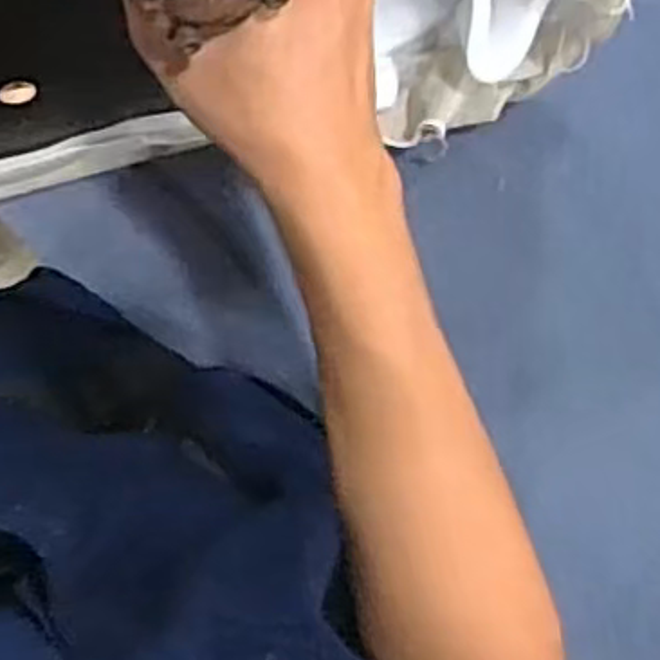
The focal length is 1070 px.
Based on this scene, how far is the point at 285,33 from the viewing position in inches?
13.81

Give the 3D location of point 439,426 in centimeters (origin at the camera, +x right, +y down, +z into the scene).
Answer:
(4.2, 3.7, 40.9)

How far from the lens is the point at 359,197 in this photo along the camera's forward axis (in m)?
0.385

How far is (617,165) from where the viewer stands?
75.1 centimetres

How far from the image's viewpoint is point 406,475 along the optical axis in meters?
0.410

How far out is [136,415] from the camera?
489mm

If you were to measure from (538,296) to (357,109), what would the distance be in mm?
392

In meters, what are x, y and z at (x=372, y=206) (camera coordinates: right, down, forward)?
(0.015, -0.045, 0.388)

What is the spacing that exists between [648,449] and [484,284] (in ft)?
0.544

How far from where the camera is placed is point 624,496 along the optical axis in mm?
755

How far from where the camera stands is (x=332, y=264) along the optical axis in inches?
15.26

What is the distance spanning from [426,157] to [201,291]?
177mm

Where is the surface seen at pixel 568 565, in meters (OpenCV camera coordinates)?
(0.169, 0.167, 0.758)

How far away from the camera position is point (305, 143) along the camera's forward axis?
1.218ft

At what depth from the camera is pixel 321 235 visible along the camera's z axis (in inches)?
15.13
